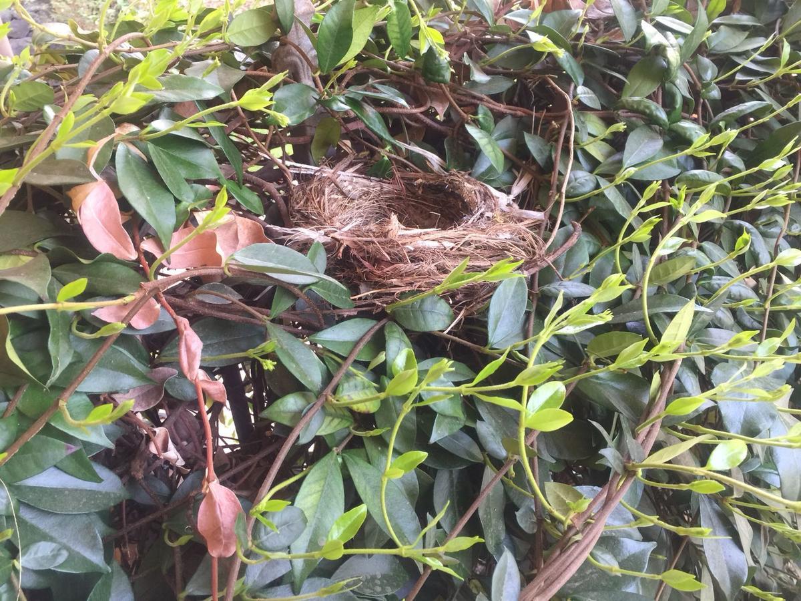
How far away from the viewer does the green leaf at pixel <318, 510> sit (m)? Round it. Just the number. 0.30
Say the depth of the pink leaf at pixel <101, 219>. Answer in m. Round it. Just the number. 0.27
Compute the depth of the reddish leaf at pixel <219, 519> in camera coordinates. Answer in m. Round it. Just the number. 0.27
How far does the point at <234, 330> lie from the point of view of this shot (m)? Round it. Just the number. 0.33
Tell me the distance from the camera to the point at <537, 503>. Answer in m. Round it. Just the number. 0.33
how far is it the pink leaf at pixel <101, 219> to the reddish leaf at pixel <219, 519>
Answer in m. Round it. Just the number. 0.15
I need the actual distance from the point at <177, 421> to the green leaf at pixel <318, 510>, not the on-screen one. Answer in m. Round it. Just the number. 0.10
